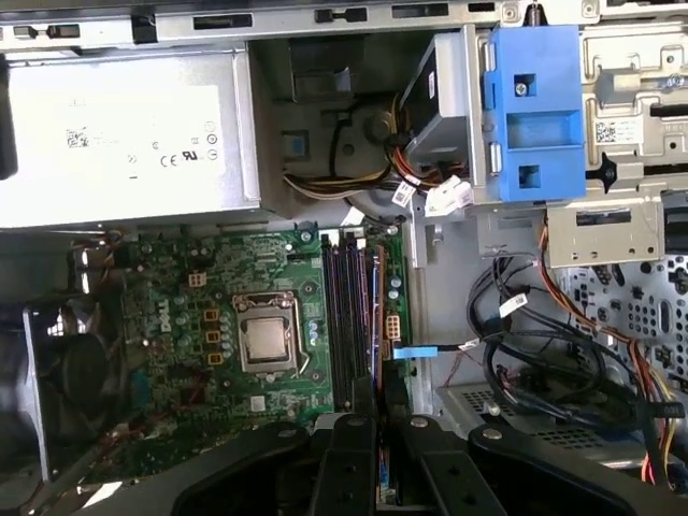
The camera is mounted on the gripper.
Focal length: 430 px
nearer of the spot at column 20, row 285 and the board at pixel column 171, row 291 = the spot at column 20, row 285
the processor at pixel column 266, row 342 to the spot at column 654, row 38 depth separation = 14.3 cm
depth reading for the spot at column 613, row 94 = 20.5 cm
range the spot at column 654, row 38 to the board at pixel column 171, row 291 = 35.9 cm
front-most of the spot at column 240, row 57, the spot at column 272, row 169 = the spot at column 240, row 57
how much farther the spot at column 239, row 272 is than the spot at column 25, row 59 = 15.5 cm
